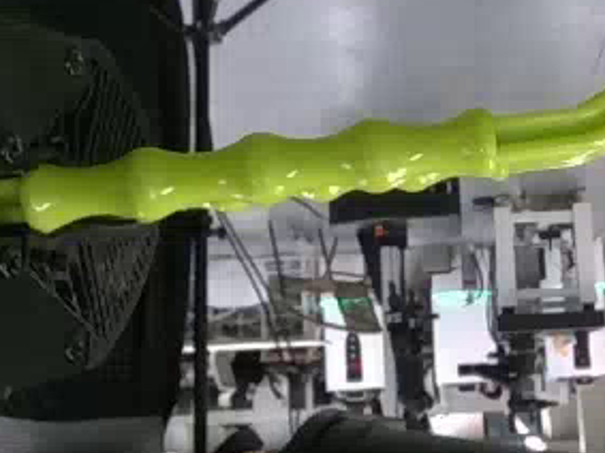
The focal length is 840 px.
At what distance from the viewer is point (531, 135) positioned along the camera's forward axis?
171 mm

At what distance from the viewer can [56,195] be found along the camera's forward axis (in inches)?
6.80

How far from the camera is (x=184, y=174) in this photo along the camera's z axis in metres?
0.174

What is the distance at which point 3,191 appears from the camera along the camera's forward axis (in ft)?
0.565

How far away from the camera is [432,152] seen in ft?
0.550

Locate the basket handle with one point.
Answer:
[377, 159]
